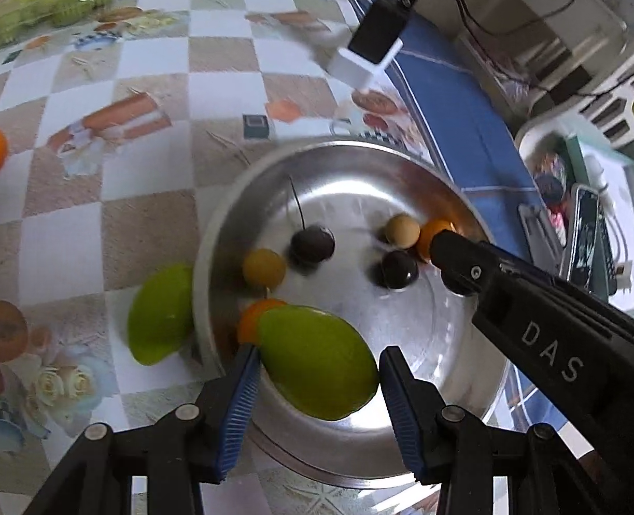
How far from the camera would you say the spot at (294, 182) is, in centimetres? Its depth is about 20.9 centimetres.
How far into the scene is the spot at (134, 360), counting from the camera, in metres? 0.155 metres.
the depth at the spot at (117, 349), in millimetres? The spot at (117, 349) sits about 153 millimetres away.
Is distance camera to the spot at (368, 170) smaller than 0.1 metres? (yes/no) no
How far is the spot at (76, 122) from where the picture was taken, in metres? The camera is 0.181 metres from the spot at (76, 122).
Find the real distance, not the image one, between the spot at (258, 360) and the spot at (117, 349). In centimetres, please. Estimated: 10.4 centimetres.
